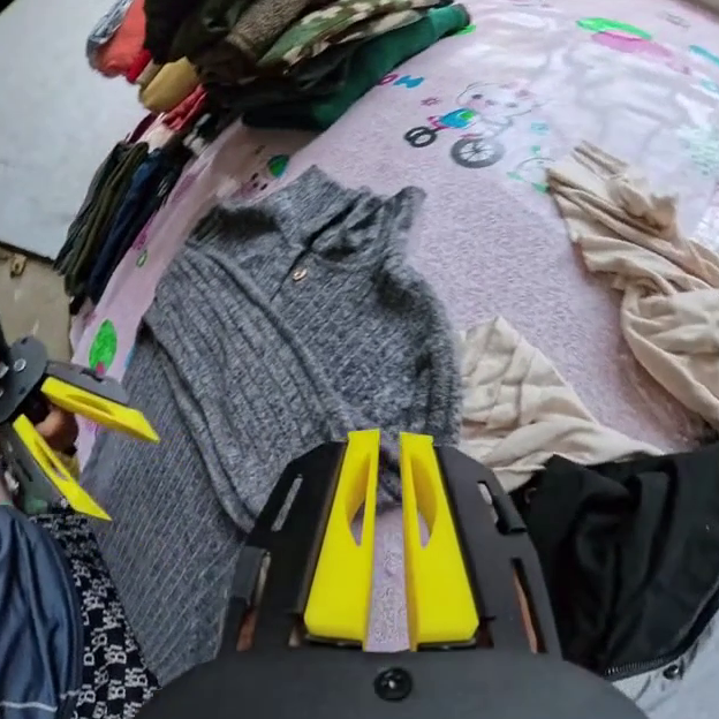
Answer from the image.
Query: How far away does the point at <308, 436> sit from the point where this was shot?
Result: Depth: 338mm.
Query: Measure how much further back the point at <322, 152> is relative to the gray long sleeve near <292, 353>.
Result: Just about 159mm.
Query: How far is the point at <381, 345> from me, looking through this camera?
Result: Roughly 358mm.
Query: does the camera sit more than 200mm from the point at <353, 288>
Write 1 for yes and 0 for no.
Result: 1
Query: So how far away from us is the point at <406, 181> in this picture?
Result: Depth: 440mm.
Query: From where the camera is, is the point at <462, 337> the more distant one compared to the point at <154, 401>? Write 1 for yes and 0 for no.
Result: 0
